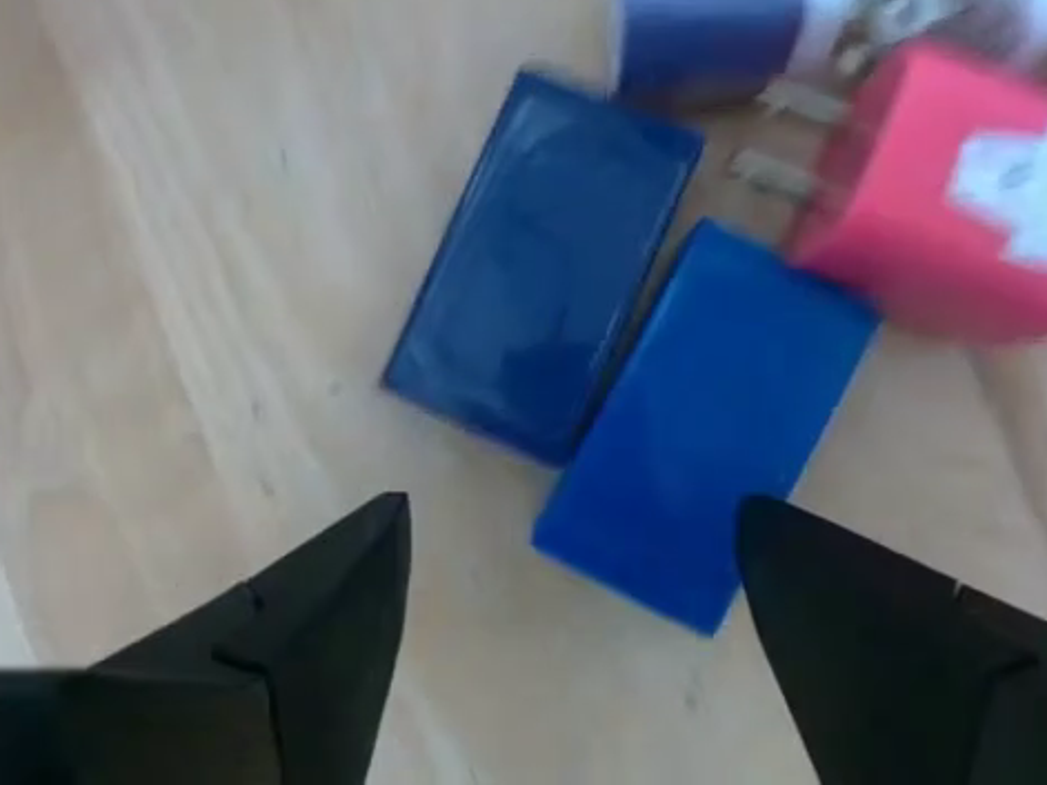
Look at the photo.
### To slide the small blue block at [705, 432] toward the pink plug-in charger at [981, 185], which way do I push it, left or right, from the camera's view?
Right

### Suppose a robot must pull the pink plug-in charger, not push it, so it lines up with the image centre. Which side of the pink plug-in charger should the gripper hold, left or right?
Left

